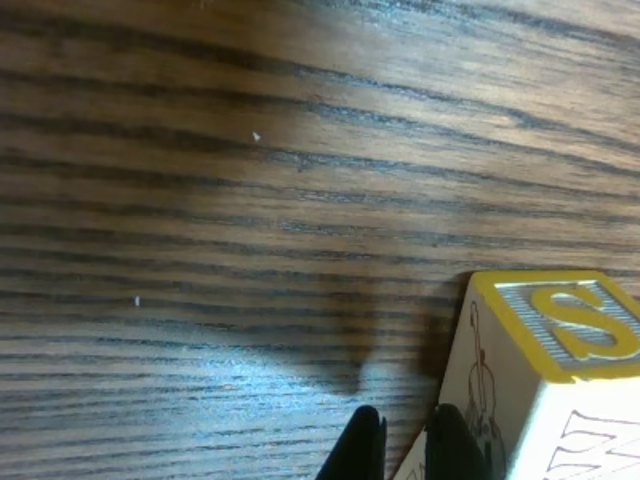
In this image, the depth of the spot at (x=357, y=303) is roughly 9.2 cm.
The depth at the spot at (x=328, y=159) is 7.9 cm.
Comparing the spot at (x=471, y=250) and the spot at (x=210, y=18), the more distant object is the spot at (x=471, y=250).
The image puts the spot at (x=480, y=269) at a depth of 9.2 cm.
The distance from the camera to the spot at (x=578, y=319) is 8.0 cm.
